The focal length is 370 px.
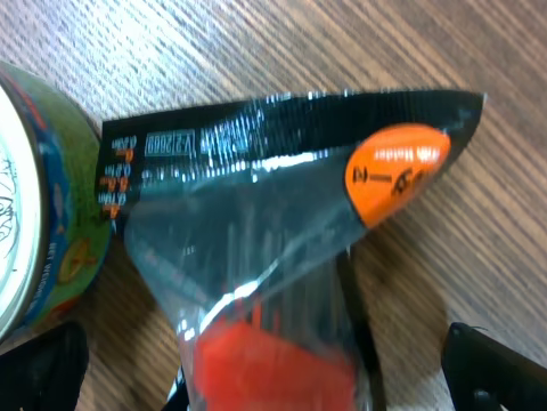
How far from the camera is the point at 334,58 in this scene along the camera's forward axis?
0.097 m

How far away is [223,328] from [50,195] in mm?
40

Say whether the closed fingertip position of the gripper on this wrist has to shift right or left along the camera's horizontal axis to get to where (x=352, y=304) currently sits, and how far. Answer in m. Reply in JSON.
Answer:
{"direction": "right", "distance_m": 0.023}

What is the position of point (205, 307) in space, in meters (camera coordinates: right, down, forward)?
(-0.012, 0.018, 0.067)

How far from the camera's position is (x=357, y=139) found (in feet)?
0.210

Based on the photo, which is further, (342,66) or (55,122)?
(342,66)

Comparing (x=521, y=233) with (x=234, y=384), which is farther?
(x=521, y=233)

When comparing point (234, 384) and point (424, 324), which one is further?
point (424, 324)

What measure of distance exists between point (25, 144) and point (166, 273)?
0.034m

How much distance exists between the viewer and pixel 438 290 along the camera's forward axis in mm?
99

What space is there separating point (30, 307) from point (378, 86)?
94 millimetres

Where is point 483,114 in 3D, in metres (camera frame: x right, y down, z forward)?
(0.055, -0.024, 0.097)

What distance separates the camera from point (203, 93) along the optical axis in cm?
9.7

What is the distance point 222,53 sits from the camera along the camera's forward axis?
0.097m

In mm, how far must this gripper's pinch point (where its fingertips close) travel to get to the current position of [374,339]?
30

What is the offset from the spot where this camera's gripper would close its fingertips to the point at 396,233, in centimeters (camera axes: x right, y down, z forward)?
(3.5, -2.7, 0.4)

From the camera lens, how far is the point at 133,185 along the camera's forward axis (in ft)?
0.233

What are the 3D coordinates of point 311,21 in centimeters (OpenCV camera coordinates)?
(1.0, -4.8, 9.6)

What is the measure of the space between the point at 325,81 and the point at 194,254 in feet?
0.190

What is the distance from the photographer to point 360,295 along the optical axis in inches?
3.90

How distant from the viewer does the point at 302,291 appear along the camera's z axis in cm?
7.0

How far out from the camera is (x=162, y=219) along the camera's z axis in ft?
0.228

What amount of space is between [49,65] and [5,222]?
0.174ft

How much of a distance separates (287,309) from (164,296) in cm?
2.3
